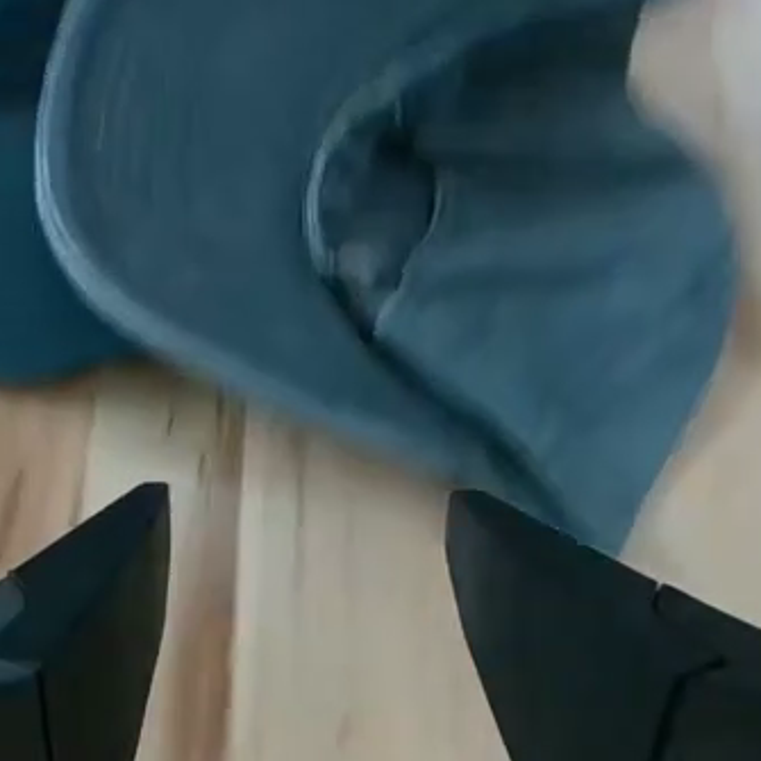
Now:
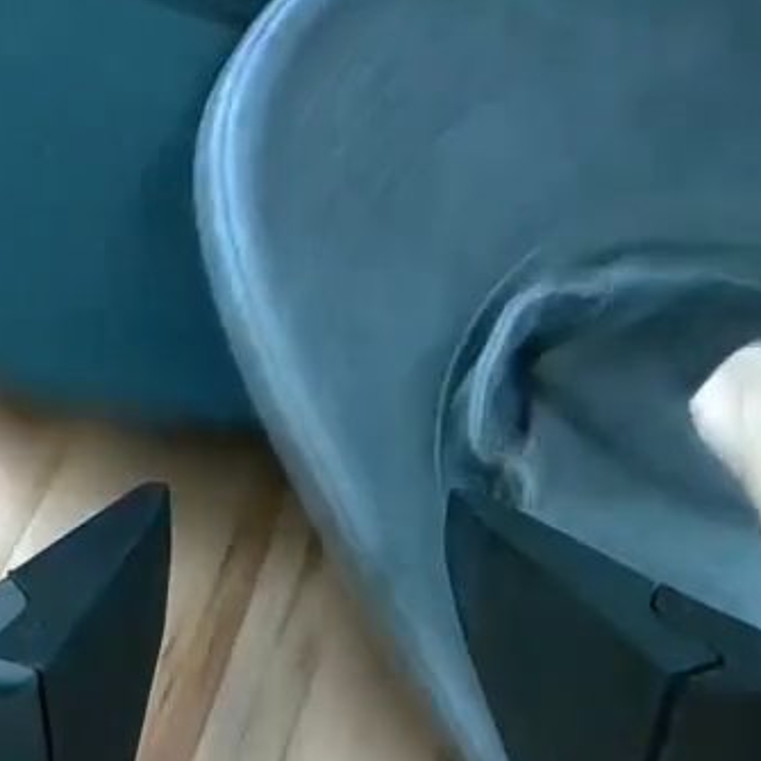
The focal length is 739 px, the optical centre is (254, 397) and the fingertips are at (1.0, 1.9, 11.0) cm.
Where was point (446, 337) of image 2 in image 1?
[291, 192]
